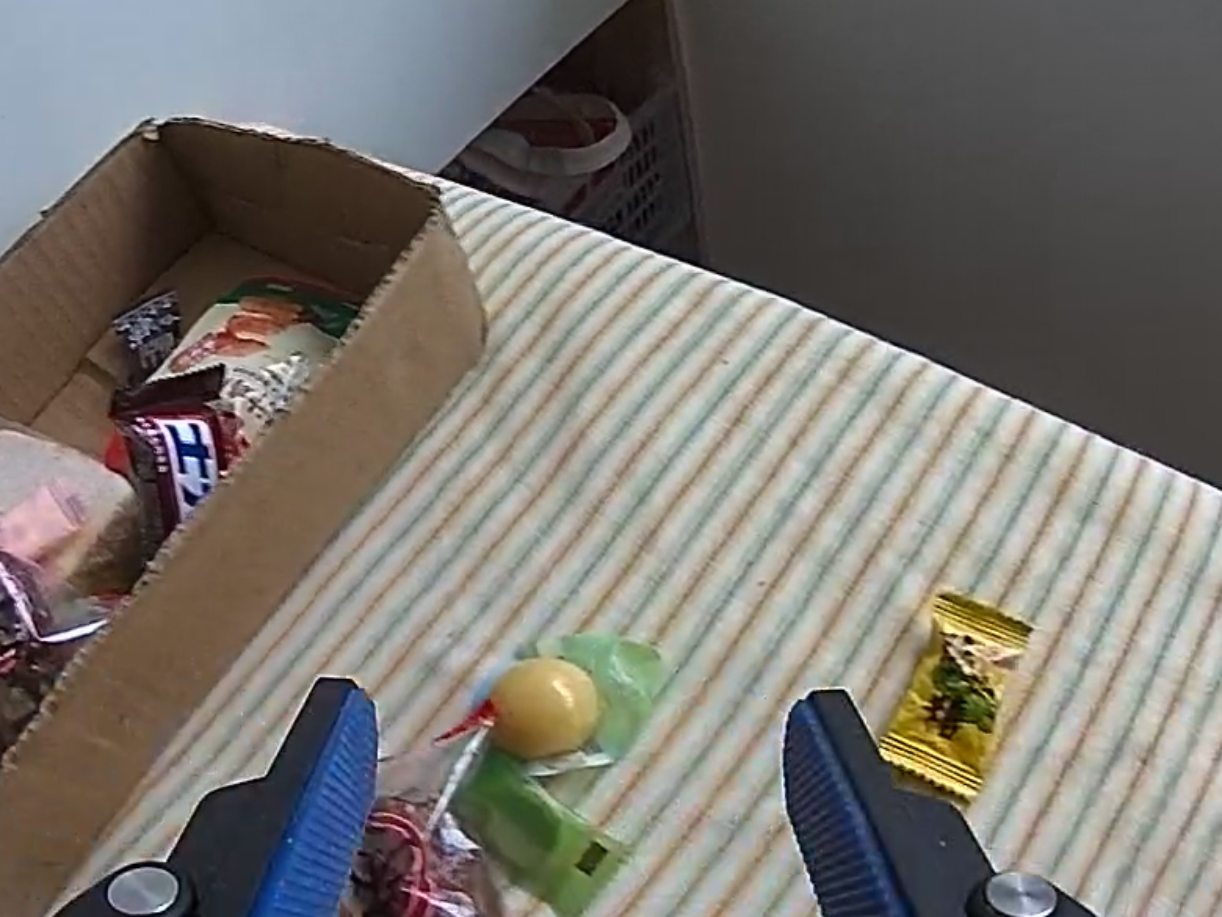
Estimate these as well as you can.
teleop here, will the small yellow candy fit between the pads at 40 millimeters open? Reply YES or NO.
YES
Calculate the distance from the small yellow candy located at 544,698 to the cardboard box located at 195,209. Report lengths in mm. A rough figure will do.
261
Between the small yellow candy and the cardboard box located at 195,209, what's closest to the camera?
small yellow candy
